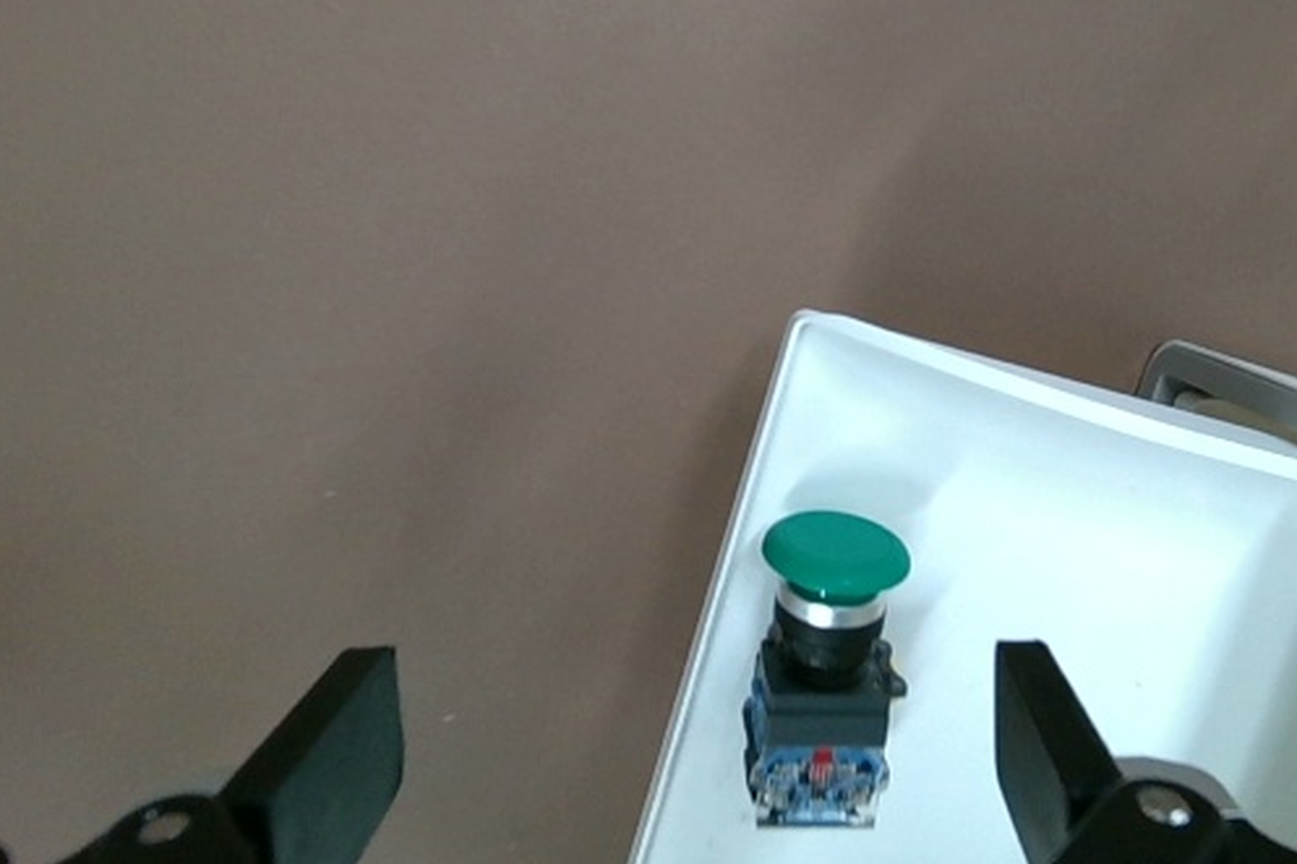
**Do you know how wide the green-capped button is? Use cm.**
3.7 cm

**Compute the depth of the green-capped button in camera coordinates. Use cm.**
25.6 cm

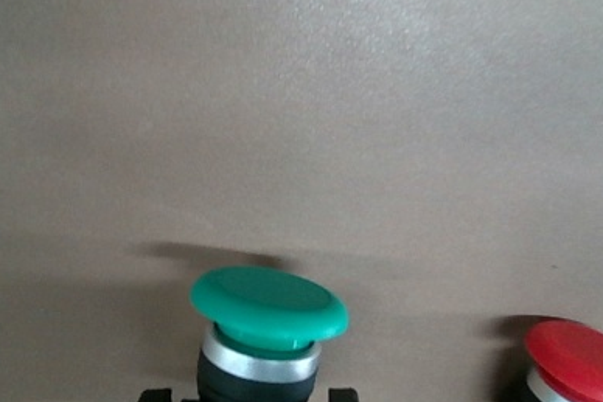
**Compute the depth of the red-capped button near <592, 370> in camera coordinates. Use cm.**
16.8 cm

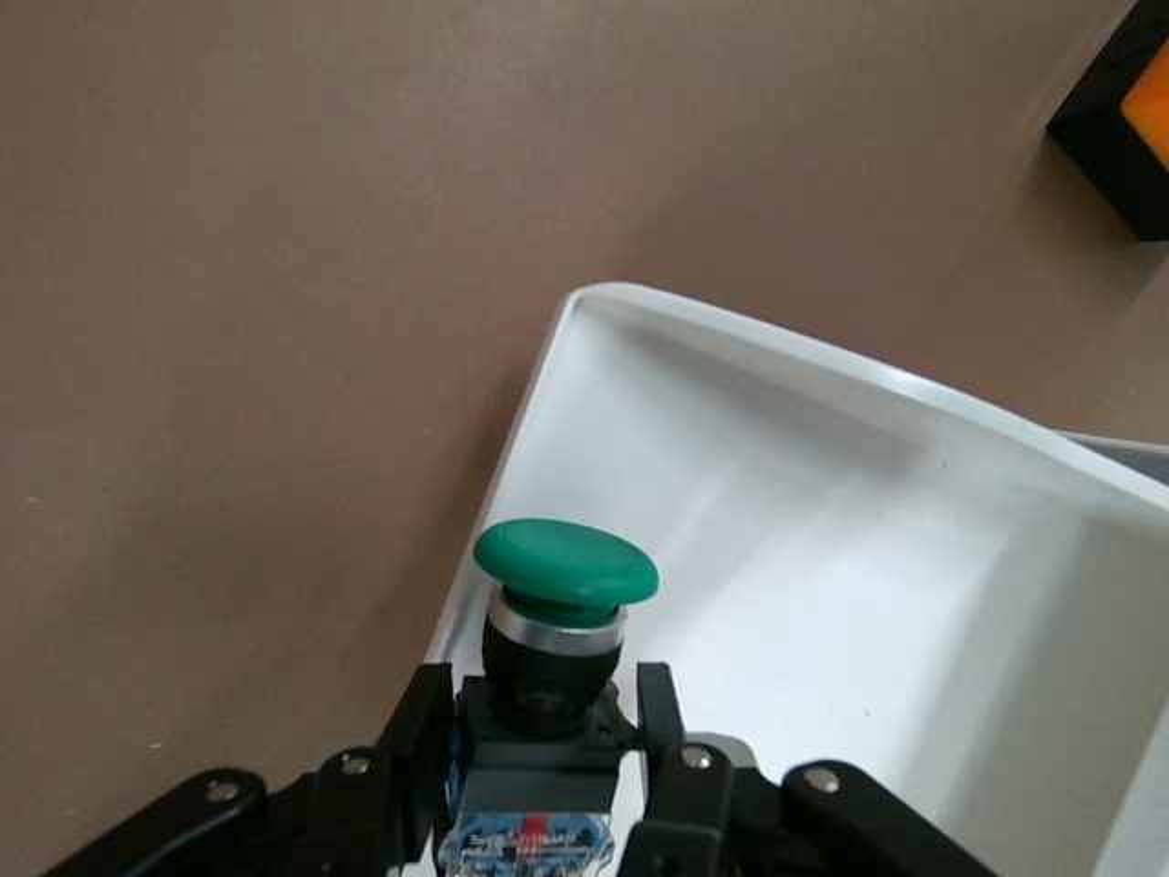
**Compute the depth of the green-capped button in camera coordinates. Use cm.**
13.4 cm

